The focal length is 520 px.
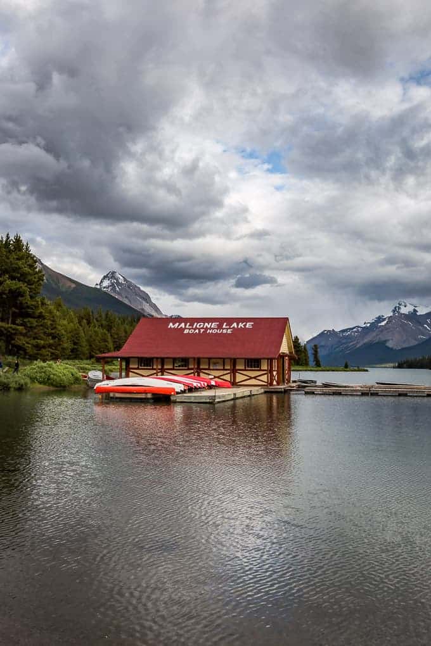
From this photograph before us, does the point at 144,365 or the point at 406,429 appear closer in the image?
the point at 406,429

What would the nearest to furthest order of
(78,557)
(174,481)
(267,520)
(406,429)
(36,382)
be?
(78,557), (267,520), (174,481), (406,429), (36,382)

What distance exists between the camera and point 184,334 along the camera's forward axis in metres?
49.1

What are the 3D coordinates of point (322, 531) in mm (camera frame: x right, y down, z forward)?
(1791, 3483, 8625)

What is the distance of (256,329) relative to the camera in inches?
1924

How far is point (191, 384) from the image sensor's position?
3781 cm

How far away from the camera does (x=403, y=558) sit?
24.8 feet

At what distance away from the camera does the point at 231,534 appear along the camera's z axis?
28.0ft

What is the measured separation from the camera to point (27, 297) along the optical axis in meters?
48.2

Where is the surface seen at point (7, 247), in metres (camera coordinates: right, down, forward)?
(-19.85, -7.18, 49.47)

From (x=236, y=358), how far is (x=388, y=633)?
127 feet

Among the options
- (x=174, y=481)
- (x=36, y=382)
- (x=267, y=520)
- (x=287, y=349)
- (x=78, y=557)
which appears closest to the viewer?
(x=78, y=557)

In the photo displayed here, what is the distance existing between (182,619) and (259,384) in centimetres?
4026

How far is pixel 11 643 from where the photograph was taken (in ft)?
17.3

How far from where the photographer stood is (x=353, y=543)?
8.16 m

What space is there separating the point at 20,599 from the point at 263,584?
3019 millimetres

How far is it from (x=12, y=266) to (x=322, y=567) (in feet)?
153

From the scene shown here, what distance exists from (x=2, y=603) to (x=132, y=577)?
1.59m

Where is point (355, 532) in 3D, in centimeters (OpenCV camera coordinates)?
(233, 350, 861)

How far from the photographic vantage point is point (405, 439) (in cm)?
1878

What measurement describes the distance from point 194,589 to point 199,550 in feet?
4.25

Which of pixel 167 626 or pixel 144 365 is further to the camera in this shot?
pixel 144 365

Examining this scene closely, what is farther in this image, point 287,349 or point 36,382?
point 287,349
